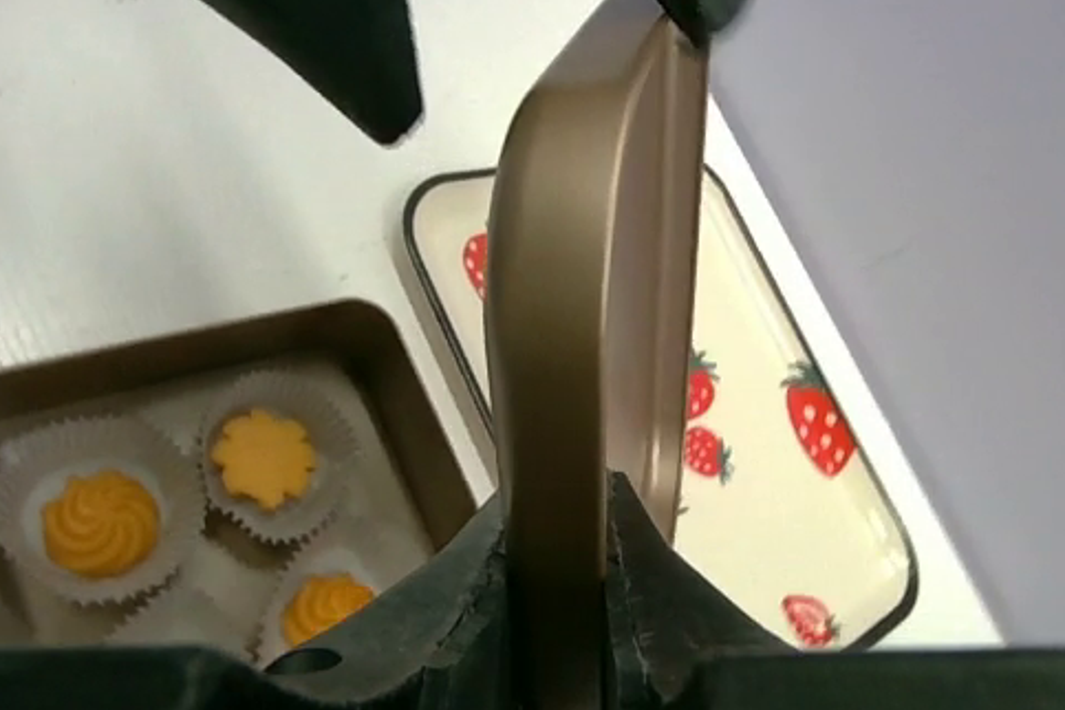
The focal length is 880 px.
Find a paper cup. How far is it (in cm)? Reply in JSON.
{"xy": [56, 453], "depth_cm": 33.1}
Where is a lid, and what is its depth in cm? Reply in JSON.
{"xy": [589, 274], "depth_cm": 8.7}
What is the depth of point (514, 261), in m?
0.089
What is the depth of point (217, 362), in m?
0.378
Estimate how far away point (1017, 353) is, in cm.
57.0
